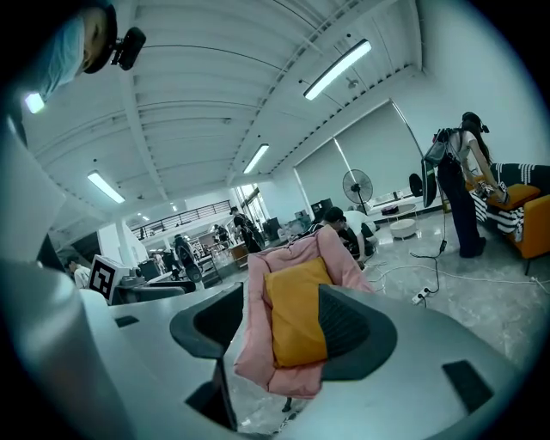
> Estimate the distance from the camera to the pillow seen at <296, 319>.
A. 0.5 meters
B. 1.1 meters
C. 2.4 meters
D. 5.2 meters
A.
> Estimate the distance from the camera to the spot at <214, 190>.
A. 7.0 meters
B. 3.8 meters
C. 2.1 meters
D. 1.1 meters
B.
> Estimate the distance from the camera to the spot at <168, 163>.
A. 3.2 meters
B. 1.4 meters
C. 4.9 meters
D. 2.1 meters
D.
> Estimate the distance from the camera to the spot at <260, 220>.
A. 10.8 meters
B. 6.0 meters
B.
> Estimate the distance from the camera to the spot at <216, 180>.
A. 2.3 meters
B. 3.9 meters
B.
> Estimate the distance from the camera to the spot at <389, 200>.
A. 4.6 meters
B. 2.6 meters
C. 8.2 meters
D. 14.7 meters
B.
> Find which of the spot at <289, 146> and the spot at <187, 245> lies farther from the camera.
A. the spot at <289, 146>
B. the spot at <187, 245>
A.
> Please compute the straight-line distance between the spot at <214, 190> and the pillow seen at <296, 319>.
A. 4.2 meters
B. 2.2 meters
A.
